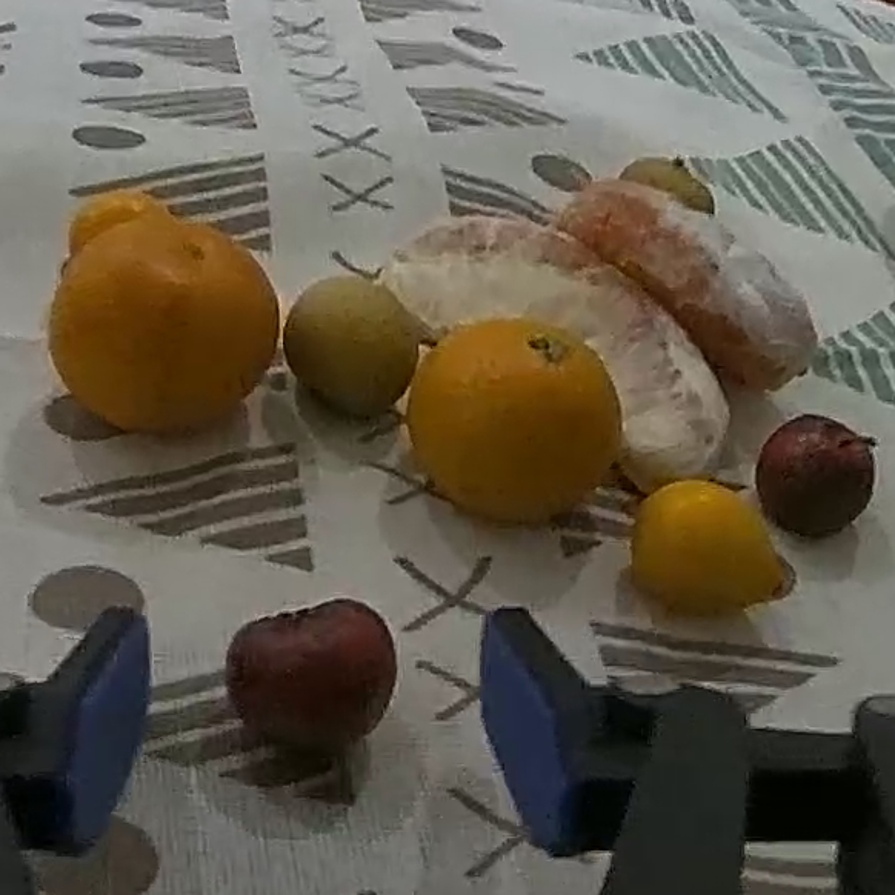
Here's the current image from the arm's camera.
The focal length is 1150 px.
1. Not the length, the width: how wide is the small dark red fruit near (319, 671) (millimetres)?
Roughly 24 mm
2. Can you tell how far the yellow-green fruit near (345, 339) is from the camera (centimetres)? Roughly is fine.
Roughly 22 cm
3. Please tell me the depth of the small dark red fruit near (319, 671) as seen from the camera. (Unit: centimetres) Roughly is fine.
Roughly 15 cm
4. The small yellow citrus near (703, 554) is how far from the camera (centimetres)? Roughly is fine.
Roughly 19 cm
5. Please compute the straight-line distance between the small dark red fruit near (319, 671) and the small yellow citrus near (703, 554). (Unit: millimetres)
Roughly 75 mm
